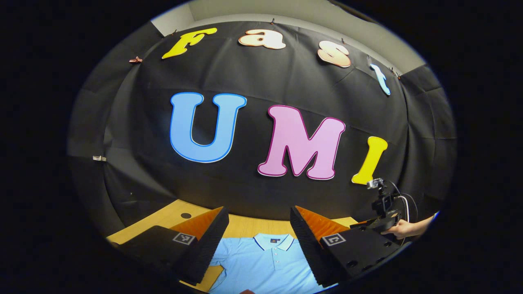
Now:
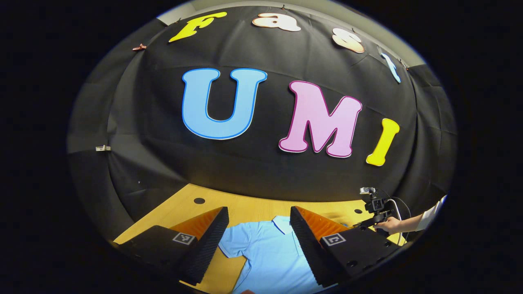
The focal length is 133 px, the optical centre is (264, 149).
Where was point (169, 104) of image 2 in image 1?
[159, 125]
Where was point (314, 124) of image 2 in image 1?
[292, 149]
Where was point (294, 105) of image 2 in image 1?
[272, 131]
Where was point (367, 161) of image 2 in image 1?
[353, 180]
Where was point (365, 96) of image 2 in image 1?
[348, 116]
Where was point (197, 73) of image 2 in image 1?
[184, 97]
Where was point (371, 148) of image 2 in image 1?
[356, 168]
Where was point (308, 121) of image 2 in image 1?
[286, 146]
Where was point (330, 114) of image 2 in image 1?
[310, 138]
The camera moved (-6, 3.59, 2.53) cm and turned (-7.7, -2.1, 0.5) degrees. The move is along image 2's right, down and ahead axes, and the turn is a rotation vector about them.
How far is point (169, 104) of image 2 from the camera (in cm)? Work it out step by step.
Same point in image 1: (159, 125)
Lens distortion: too large to triangulate
Depth ≈ 42.3 cm
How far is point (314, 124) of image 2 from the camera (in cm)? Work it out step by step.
Same point in image 1: (292, 149)
Lens distortion: too large to triangulate
Depth ≈ 46.8 cm
